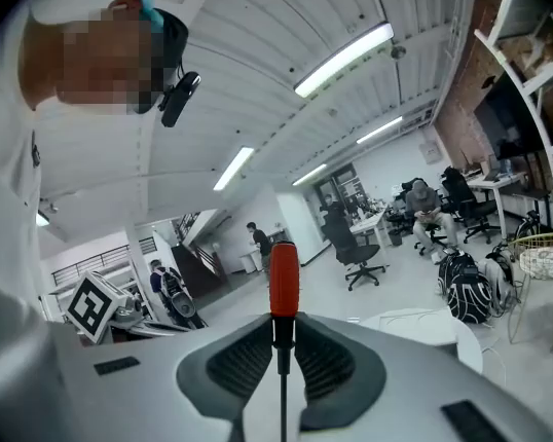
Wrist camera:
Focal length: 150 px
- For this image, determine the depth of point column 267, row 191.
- 4.31 m.
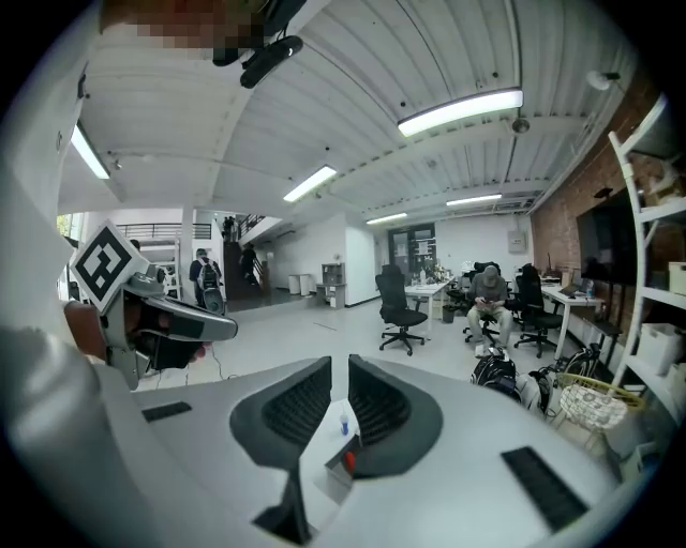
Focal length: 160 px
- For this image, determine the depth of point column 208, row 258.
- 2.14 m.
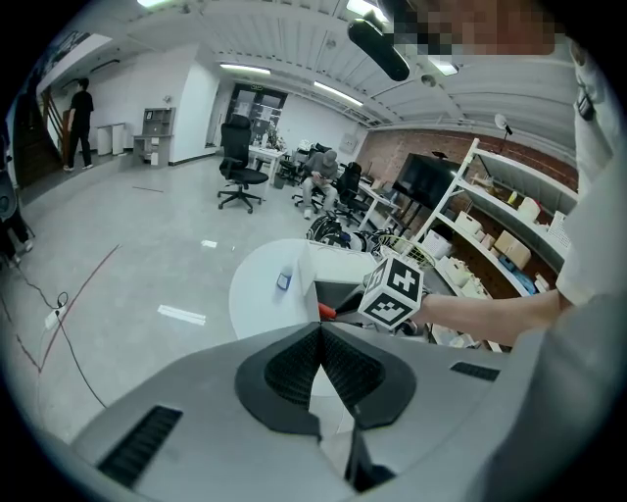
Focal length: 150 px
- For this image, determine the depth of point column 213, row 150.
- 3.42 m.
